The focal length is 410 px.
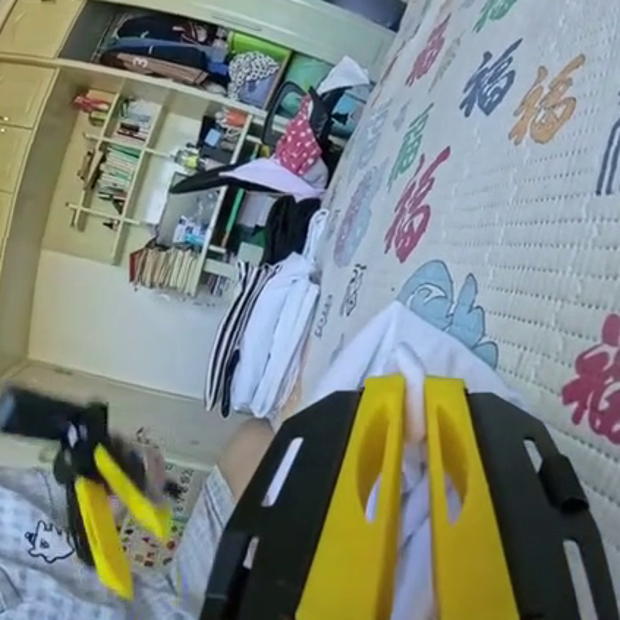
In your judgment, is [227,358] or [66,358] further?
[66,358]

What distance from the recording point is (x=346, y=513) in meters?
0.072

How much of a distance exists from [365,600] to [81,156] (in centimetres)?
352.7

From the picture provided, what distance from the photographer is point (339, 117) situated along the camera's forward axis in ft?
4.864

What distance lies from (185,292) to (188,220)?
519mm

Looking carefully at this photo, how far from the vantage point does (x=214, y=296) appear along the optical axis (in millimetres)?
2829

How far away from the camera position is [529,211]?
0.195 m

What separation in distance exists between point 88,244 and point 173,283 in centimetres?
98.8

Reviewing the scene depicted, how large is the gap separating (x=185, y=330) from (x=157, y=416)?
67.0 centimetres

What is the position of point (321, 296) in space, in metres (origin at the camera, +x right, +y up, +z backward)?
(0.018, 0.022, -0.678)

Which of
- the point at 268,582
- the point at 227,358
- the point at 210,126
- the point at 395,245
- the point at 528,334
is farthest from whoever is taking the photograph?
the point at 210,126

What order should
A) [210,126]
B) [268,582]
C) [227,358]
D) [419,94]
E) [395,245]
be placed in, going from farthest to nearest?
1. [210,126]
2. [227,358]
3. [419,94]
4. [395,245]
5. [268,582]

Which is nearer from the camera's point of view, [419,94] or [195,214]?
[419,94]

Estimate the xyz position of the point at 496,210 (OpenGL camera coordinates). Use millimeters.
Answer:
(108, 63, -228)

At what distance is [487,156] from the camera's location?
0.853 feet

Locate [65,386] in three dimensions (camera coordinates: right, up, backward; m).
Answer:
(-1.956, -0.504, -2.987)

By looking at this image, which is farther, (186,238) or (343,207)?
(186,238)

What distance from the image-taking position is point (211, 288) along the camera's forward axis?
110.56 inches

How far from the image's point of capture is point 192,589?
0.534 m

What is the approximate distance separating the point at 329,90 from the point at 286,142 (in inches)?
9.23

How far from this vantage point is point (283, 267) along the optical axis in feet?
2.411

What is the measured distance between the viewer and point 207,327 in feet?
10.229

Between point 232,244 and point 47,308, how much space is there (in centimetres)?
170.1
